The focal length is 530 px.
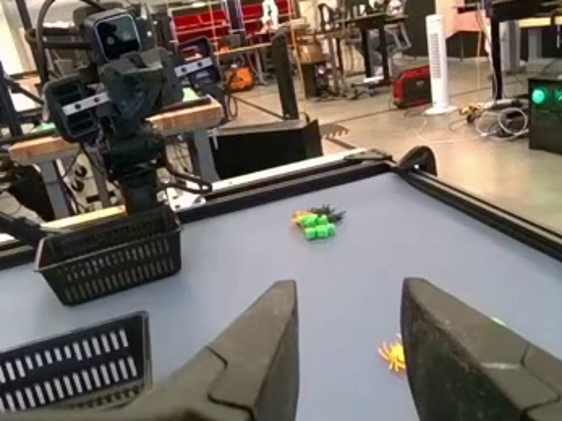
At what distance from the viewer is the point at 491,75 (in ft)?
14.164

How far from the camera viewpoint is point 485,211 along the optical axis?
22.64 inches

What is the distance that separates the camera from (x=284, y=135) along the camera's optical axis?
2.784 metres

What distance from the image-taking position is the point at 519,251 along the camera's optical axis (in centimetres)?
49.9

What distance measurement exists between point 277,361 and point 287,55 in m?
4.619

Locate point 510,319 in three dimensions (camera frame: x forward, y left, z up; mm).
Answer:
(397, -177, -84)

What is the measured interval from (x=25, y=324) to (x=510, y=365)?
1.857 feet

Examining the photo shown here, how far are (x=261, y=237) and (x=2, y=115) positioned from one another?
1629 millimetres

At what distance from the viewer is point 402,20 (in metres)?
4.888

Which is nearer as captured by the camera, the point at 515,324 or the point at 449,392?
the point at 449,392

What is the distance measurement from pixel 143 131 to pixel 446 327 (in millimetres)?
651

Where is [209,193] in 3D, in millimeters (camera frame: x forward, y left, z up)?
(820, 109, 26)

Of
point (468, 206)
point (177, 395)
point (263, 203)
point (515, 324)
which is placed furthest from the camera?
point (263, 203)

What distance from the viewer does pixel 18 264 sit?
71.1cm

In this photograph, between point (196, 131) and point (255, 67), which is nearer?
point (196, 131)

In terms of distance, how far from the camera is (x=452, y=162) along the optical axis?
143.78 inches

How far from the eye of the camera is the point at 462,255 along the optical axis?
1.680 feet

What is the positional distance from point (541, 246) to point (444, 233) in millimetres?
101

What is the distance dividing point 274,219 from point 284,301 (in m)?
0.612

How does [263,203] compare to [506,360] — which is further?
[263,203]

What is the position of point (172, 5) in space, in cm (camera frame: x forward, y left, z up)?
(465.0, 93.9, 177.7)

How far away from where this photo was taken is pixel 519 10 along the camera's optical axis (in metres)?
3.643

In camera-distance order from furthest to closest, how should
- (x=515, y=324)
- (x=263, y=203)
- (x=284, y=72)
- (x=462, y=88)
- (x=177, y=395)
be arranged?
(x=462, y=88)
(x=284, y=72)
(x=263, y=203)
(x=515, y=324)
(x=177, y=395)
